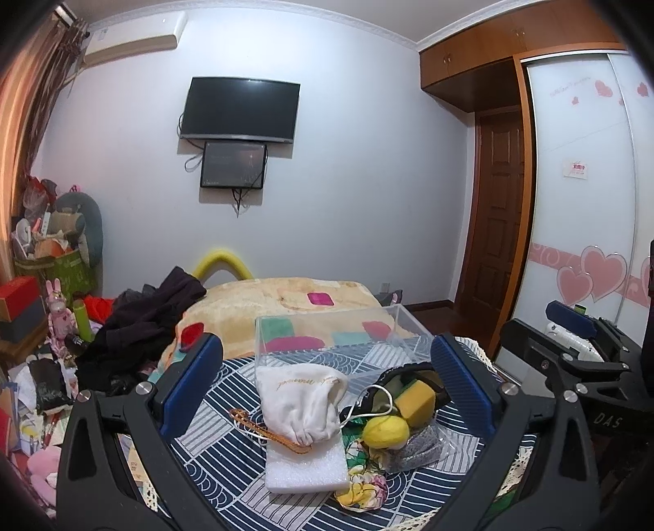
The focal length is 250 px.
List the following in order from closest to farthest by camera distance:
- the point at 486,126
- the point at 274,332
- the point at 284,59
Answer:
the point at 274,332 < the point at 284,59 < the point at 486,126

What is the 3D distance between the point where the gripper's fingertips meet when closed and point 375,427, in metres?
0.152

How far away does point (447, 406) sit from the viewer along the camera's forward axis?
0.970ft

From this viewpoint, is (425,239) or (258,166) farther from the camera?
(425,239)

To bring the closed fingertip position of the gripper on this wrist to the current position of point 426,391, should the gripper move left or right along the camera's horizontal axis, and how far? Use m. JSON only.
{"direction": "right", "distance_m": 0.103}

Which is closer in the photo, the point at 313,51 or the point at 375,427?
the point at 375,427

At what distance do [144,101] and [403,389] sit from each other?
1.950 metres

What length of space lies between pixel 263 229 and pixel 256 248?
0.136 metres

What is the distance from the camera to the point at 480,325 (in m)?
1.971

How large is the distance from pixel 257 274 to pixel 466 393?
1.664 meters

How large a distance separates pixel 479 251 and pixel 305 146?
174.8 cm

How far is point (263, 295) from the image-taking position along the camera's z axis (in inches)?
32.26

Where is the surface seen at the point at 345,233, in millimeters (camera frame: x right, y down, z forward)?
(121, -224, 1801)

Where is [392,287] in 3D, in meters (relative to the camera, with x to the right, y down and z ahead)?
(0.541, 0.193, 2.083)

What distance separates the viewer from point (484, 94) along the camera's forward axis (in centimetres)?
145.0

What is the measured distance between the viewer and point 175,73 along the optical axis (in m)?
1.073

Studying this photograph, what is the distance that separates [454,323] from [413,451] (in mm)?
2172

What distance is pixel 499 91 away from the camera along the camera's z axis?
129.0 centimetres

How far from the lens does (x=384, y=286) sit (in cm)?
205.6

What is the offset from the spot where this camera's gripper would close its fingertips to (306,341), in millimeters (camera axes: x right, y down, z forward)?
(-38, 101, 296)

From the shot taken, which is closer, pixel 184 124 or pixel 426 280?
pixel 184 124

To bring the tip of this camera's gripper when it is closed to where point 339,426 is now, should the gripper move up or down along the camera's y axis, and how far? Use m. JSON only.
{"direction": "down", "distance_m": 0.120}

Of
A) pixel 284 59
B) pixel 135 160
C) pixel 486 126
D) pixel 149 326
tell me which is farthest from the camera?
pixel 486 126

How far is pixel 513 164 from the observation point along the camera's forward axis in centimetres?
157.7

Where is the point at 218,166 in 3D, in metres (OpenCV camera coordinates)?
(-0.659, -0.589, 1.321)

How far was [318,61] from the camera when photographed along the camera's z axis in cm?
138.0

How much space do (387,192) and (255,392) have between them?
177.3cm
